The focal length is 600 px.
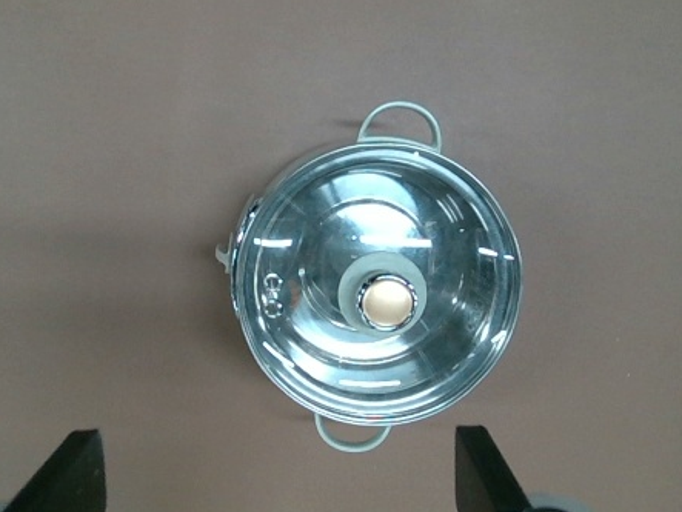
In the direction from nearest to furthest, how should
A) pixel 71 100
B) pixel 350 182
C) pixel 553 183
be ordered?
1. pixel 350 182
2. pixel 71 100
3. pixel 553 183

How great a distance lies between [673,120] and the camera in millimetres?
629

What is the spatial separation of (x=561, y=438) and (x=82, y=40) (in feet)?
2.175

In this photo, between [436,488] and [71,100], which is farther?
[436,488]

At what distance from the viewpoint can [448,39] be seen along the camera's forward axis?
1.975 ft

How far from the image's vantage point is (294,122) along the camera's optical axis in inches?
23.84

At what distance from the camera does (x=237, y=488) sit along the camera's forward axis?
0.662 meters

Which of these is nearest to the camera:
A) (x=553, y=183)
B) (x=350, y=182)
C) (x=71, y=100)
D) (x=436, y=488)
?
(x=350, y=182)

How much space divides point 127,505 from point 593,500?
517 millimetres

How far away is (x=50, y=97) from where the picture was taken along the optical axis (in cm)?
58.6

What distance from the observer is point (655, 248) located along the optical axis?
0.649 metres

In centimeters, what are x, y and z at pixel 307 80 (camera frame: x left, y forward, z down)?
(3.5, 60.0, -18.0)

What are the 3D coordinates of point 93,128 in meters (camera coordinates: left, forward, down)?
(0.254, 0.594, -0.131)

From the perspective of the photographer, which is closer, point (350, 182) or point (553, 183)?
point (350, 182)

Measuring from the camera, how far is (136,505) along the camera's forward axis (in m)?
0.657

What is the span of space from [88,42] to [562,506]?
0.713 metres

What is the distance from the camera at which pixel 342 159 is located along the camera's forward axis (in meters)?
0.499

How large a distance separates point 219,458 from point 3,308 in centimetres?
28.0

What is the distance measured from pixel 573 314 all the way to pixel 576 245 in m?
0.075

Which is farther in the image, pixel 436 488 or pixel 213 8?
pixel 436 488

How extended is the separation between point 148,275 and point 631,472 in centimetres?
57.4

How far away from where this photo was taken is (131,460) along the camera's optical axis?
0.649 meters

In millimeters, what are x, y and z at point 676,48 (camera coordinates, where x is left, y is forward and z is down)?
(-350, 618, -217)
